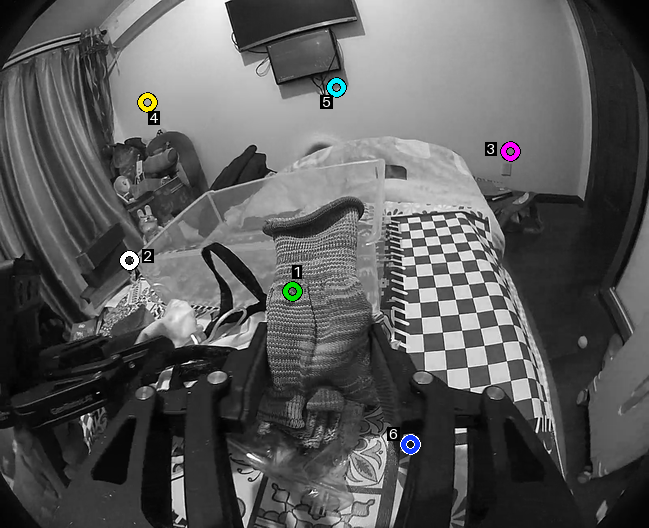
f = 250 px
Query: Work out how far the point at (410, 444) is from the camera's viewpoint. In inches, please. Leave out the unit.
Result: 4.4
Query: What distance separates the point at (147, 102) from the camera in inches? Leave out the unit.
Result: 51.8
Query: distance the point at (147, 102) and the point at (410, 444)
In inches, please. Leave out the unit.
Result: 92.2
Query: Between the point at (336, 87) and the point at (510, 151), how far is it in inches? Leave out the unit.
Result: 48.3
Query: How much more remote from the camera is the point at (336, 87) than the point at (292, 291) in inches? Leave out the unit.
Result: 43.4
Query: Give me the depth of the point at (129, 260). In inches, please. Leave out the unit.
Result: 39.9
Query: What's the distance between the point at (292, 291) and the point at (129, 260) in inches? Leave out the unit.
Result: 51.7
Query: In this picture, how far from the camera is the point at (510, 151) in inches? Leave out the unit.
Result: 46.5
